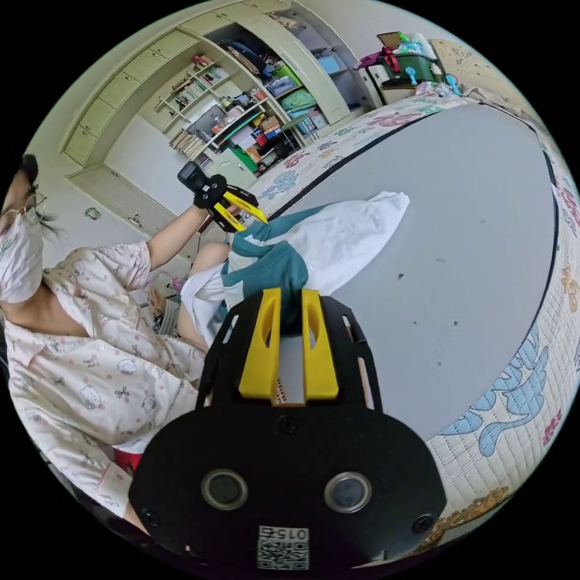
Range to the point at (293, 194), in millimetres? ~680 mm
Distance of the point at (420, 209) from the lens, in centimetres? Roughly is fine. ~30 cm
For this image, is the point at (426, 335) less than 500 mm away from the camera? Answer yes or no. yes
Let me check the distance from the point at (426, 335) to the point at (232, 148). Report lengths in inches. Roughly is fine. ~162 in
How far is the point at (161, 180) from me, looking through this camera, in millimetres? ~2940 mm
